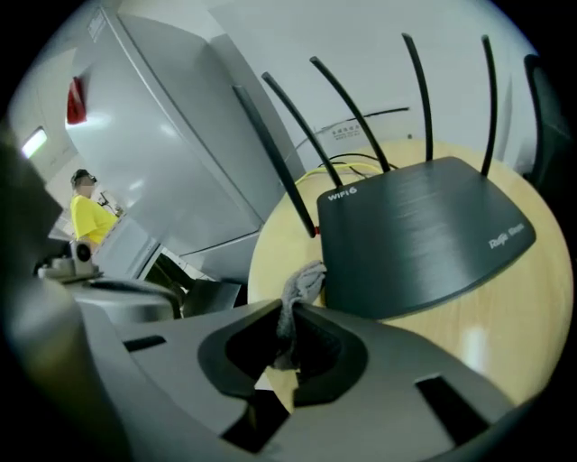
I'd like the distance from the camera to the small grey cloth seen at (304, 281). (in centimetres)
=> 11.5 cm.
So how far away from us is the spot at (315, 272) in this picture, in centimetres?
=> 12.7 cm.
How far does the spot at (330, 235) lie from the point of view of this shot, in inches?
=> 5.7 in.
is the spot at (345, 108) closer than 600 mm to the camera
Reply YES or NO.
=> YES.
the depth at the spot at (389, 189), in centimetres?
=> 14.4 cm.
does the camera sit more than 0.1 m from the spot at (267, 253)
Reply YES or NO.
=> YES.
